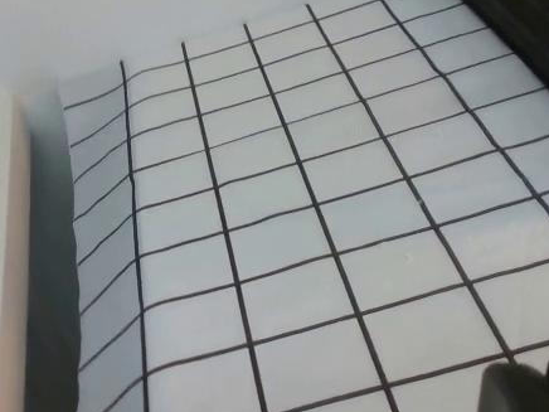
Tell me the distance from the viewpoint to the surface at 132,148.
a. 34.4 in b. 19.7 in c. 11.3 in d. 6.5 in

b.

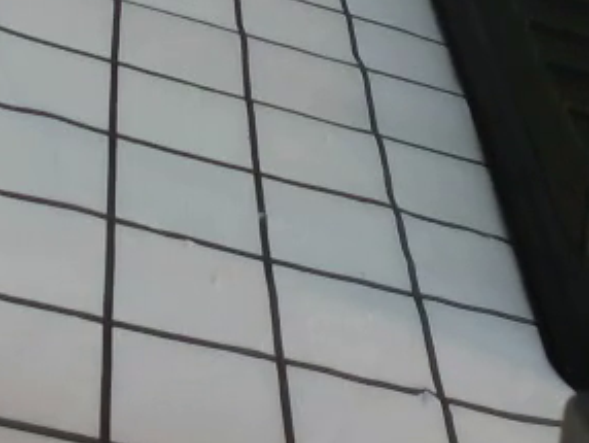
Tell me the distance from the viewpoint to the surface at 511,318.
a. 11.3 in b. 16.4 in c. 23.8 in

b.

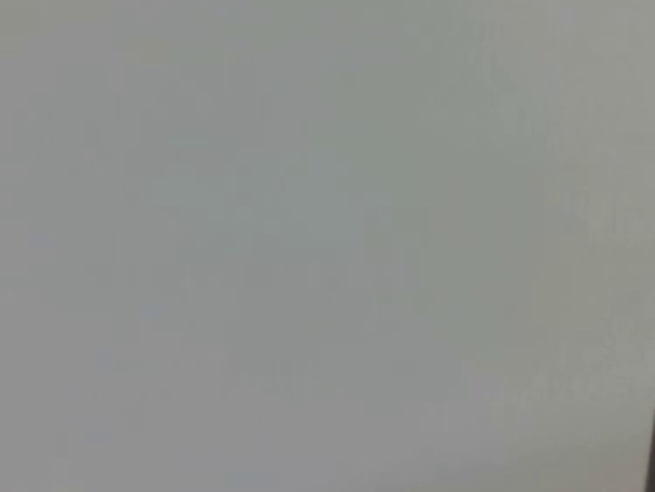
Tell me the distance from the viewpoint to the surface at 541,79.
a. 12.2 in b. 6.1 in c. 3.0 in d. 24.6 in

a.

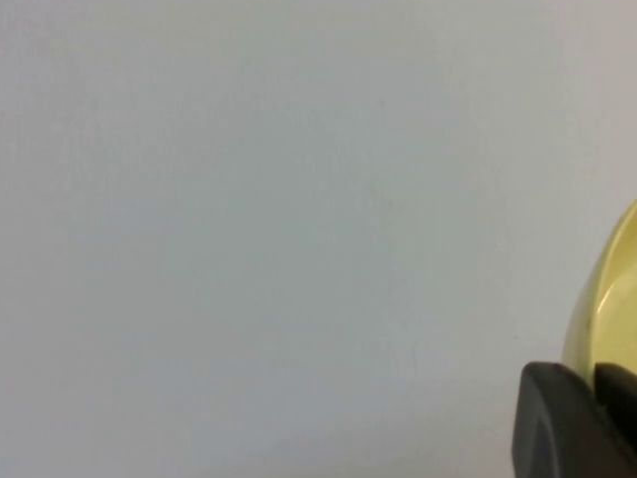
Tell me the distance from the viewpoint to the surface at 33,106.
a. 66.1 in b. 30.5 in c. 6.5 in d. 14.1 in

d.

